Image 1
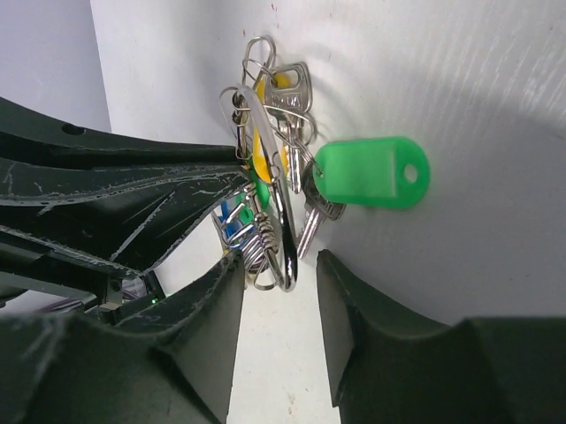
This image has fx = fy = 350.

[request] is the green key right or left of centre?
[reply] right
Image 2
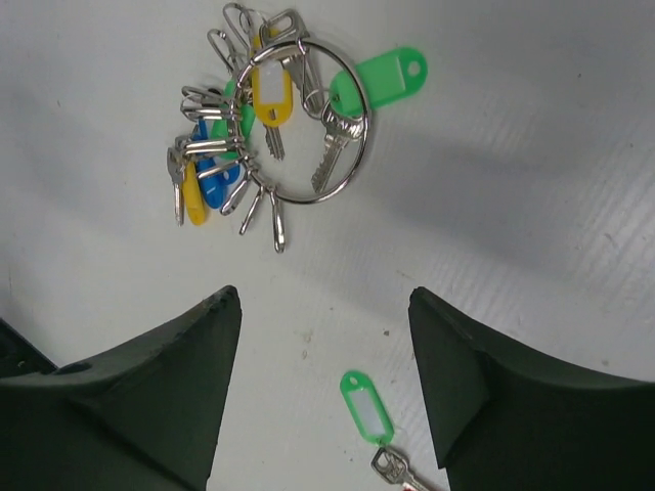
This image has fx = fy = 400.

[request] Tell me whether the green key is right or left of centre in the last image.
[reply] left
